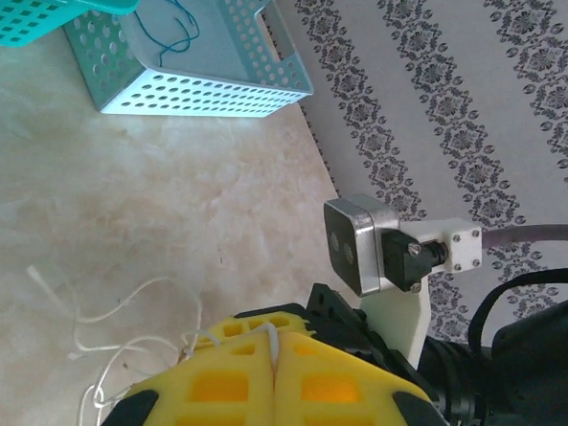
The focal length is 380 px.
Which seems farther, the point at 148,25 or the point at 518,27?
the point at 518,27

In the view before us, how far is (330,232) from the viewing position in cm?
19.4

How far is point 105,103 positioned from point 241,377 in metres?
0.308

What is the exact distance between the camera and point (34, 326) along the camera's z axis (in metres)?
0.231

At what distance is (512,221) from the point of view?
0.597 meters

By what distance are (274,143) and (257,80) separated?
9.2 cm

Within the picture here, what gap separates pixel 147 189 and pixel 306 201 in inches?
10.73

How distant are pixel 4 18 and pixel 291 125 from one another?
42.1 centimetres

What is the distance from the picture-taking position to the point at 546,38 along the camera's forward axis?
1.766 feet

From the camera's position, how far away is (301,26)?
0.722 m

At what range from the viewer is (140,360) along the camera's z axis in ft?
0.914

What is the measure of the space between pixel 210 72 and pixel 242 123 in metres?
0.075

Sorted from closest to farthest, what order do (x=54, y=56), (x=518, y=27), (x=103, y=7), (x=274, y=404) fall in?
(x=274, y=404)
(x=103, y=7)
(x=54, y=56)
(x=518, y=27)

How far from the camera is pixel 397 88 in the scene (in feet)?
2.142

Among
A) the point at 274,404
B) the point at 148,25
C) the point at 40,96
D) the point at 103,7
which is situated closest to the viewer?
the point at 274,404

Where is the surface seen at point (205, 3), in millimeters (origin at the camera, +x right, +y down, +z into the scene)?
(-111, -297, 526)

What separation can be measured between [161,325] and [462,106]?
0.555 m

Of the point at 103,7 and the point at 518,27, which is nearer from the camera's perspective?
the point at 103,7

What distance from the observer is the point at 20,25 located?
0.816 feet

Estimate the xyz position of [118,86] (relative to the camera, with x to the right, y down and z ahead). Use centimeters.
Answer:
(-13.4, -10.2, 29.9)

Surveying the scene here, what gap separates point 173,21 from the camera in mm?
452

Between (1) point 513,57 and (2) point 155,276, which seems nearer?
(2) point 155,276

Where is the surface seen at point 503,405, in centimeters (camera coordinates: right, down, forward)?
(11.3, 9.9, 19.5)
